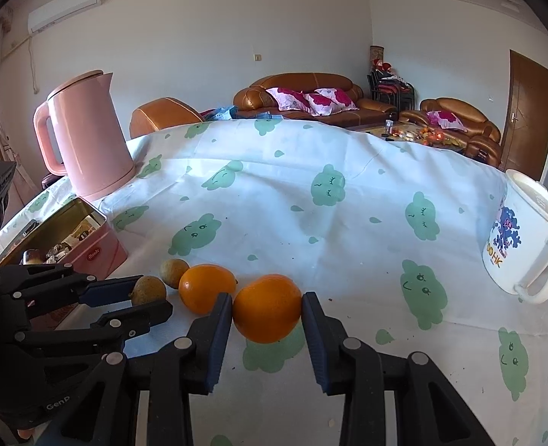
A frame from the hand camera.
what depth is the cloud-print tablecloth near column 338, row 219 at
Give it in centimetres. 23.3 centimetres
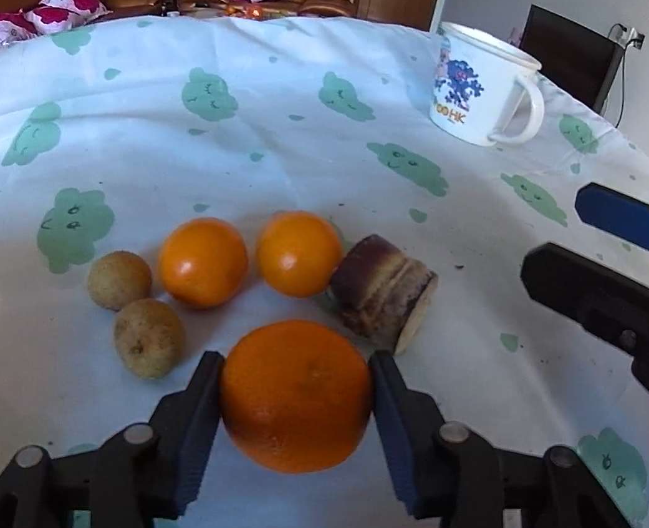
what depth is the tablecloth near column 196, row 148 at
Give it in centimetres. 22.5 centimetres
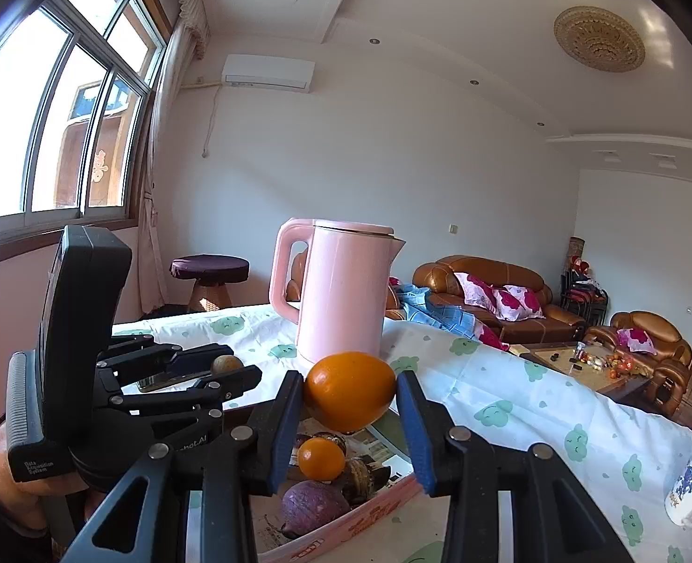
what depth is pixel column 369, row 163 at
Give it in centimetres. 250.0 centimetres
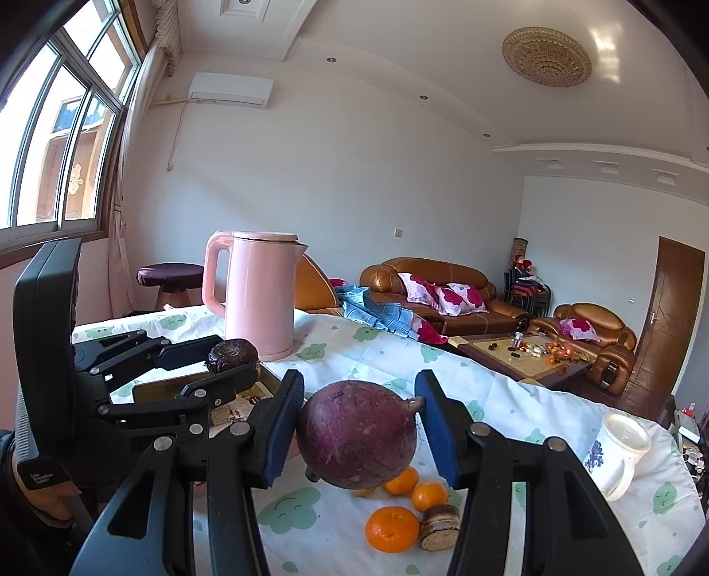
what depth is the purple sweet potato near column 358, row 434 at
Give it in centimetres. 8.6 centimetres
